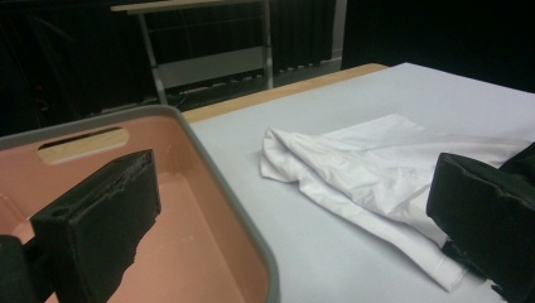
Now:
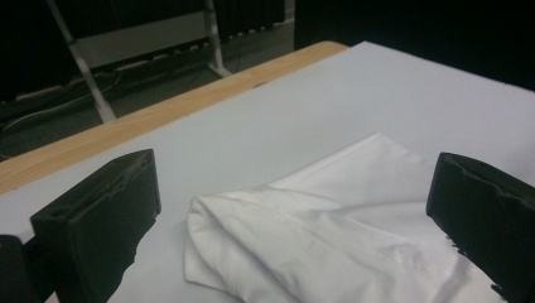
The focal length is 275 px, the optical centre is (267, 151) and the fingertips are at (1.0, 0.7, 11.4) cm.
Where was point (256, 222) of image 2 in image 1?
[306, 148]
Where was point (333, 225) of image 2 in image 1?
[358, 155]
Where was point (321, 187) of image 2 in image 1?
[350, 139]
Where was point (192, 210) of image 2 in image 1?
[266, 136]
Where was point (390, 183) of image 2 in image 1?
[402, 139]
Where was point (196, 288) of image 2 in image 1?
[268, 179]
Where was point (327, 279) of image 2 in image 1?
[352, 178]
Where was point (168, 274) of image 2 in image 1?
[250, 172]
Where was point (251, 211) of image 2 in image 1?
[305, 141]
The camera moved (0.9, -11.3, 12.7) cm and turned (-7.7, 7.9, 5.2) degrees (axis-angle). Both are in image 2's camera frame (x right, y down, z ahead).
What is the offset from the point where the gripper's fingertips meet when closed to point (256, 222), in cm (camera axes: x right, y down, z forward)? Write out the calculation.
In image 1: (306, 148)
Lens distortion: small
Corrected for the turn = (306, 148) rotated by (7.7, -7.9, -5.2) degrees = (266, 109)
Parallax in y = 109 − 222 = -113 px
Pixels from centre = 109 − 151 = -42 px
Depth = (focal length × move down − pixels from centre × move ahead) ÷ parallax = (275 × (-11.3) − (-42) × 12.7) ÷ (-113) = (-3107.5 − (-533.4)) ÷ (-113) = -2574.1 ÷ (-113) = 22.8 cm
Right of the camera = (x − centre x) × depth ÷ focal length = (256 − 267) × 22.8 ÷ 275 = -0.9 cm
Down from the camera = (y − centre y) × depth ÷ focal length = (222 − 151) × 22.8 ÷ 275 = 5.9 cm
From the fingertips = (right, down, depth) − fingertips = (-0.9, 5.9, 22.8) − (1.0, 0.7, 11.4) = (-1.9, 5.2, 11.4) cm
If I closed now, would that point be between the fingertips? no
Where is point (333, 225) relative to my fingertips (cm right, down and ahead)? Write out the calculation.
In image 1: (358, 155)
Lens distortion: small
Corrected for the turn = (358, 155) rotated by (7.7, -7.9, -5.2) degrees = (316, 112)
Parallax in y = 112 − 225 = -113 px
Pixels from centre = 112 − 151 = -39 px
Depth = (focal length × move down − pixels from centre × move ahead) ÷ parallax = (275 × (-11.3) − (-39) × 12.7) ÷ (-113) = (-3107.5 − (-495.3)) ÷ (-113) = -2612.2 ÷ (-113) = 23.1 cm
Right of the camera = (x − centre x) × depth ÷ focal length = (333 − 267) × 23.1 ÷ 275 = 5.5 cm
Down from the camera = (y − centre y) × depth ÷ focal length = (225 − 151) × 23.1 ÷ 275 = 6.2 cm
From the fingertips = (right, down, depth) − fingertips = (5.5, 6.2, 23.1) − (1.0, 0.7, 11.4) = (4.5, 5.5, 11.7) cm
If I closed now, would that point be between the fingertips? no
